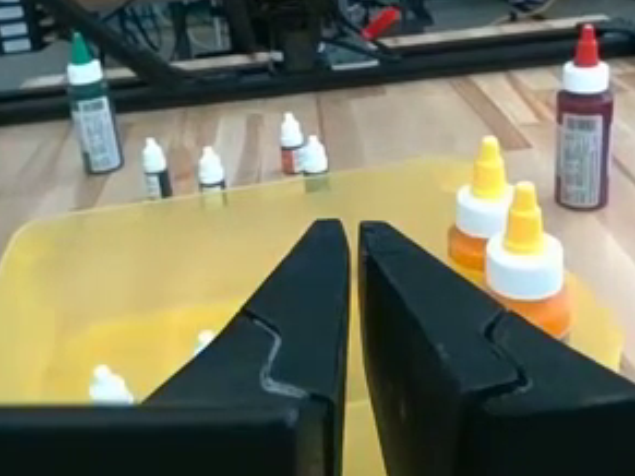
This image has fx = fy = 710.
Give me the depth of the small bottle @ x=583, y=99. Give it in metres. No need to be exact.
0.44 m
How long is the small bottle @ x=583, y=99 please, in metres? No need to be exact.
0.12 m
